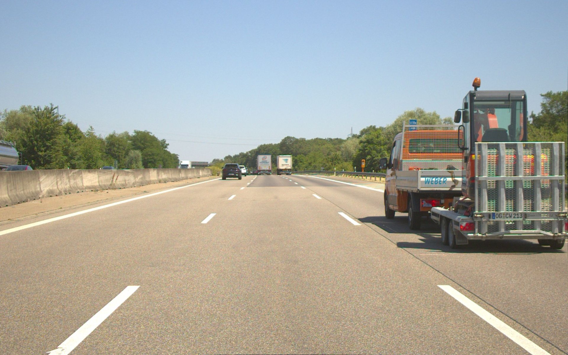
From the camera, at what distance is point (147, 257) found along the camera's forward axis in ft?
52.7

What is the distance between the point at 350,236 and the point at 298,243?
1.86 metres

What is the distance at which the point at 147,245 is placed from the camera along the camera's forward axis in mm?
18089

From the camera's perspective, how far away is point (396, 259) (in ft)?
52.0

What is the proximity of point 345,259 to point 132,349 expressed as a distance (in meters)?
7.87

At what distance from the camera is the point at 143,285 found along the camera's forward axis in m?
12.3

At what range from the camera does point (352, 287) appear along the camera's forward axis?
12.2 m

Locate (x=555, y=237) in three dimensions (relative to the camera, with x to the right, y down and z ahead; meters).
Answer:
(4.15, 0.95, 15.42)

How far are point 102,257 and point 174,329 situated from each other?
7.10 m

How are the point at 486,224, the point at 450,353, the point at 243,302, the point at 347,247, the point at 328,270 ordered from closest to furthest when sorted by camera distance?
the point at 450,353 → the point at 243,302 → the point at 328,270 → the point at 486,224 → the point at 347,247

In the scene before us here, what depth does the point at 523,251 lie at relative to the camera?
57.2 ft

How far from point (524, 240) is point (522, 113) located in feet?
6.55

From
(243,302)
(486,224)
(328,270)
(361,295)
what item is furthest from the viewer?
(486,224)

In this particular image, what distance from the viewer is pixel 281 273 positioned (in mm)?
13839

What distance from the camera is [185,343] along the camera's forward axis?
847 cm

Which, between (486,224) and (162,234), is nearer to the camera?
(486,224)

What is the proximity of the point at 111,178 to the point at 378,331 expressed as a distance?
1909 inches

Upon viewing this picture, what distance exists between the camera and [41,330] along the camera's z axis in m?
9.06

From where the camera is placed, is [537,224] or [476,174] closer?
[537,224]

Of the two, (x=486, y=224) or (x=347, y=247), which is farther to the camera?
(x=347, y=247)

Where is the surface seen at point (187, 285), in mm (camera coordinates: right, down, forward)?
(-1157, 1356, 12420)

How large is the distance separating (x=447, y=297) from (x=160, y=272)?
420 cm

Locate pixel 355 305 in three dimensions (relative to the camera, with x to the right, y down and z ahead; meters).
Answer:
(0.78, 1.39, 10.79)
